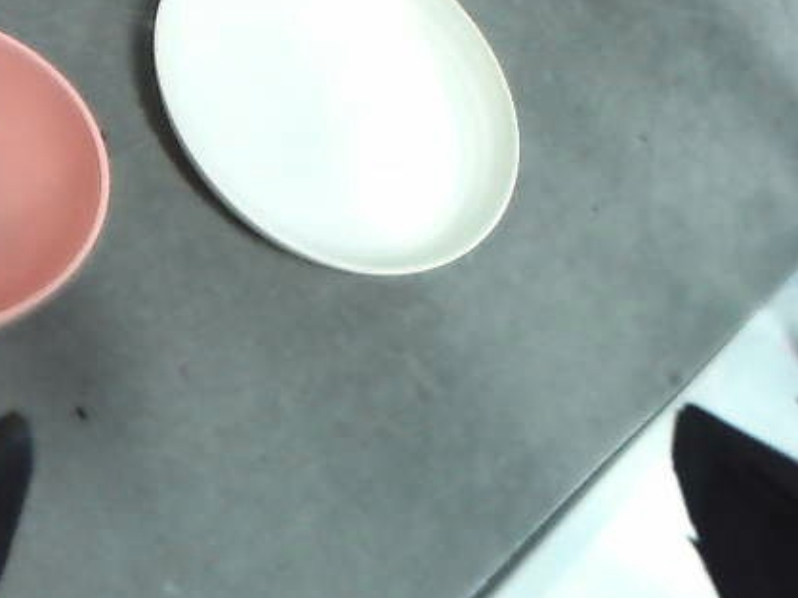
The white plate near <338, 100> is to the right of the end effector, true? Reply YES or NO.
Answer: NO
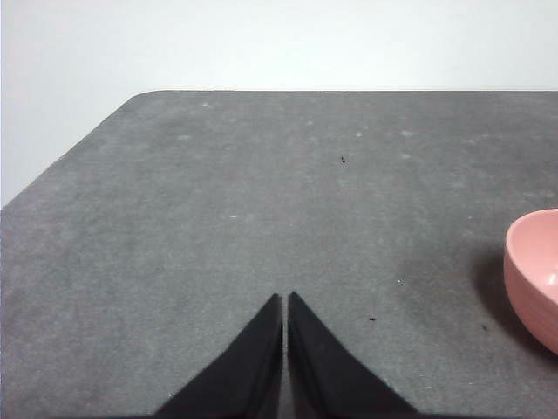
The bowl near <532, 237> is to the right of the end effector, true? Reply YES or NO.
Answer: YES
